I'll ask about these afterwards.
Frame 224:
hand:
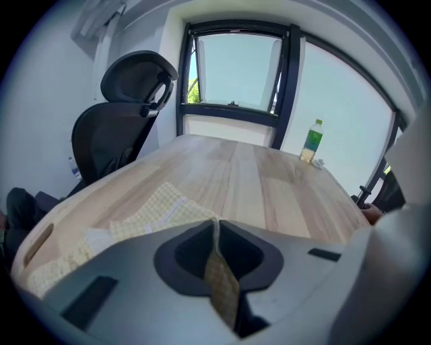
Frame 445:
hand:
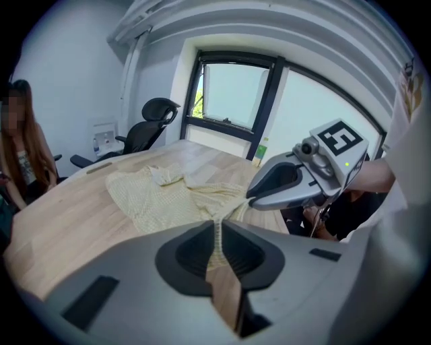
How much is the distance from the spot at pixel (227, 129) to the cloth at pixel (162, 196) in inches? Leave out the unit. 39.9
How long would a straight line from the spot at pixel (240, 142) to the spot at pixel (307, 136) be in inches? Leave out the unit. 28.6
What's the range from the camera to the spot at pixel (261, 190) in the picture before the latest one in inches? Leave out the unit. 7.5
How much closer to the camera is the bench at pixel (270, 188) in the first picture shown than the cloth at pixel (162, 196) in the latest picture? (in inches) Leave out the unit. 2.0
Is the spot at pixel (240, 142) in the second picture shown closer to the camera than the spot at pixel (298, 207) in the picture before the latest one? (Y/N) N
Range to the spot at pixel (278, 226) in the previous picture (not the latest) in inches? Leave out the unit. 4.9
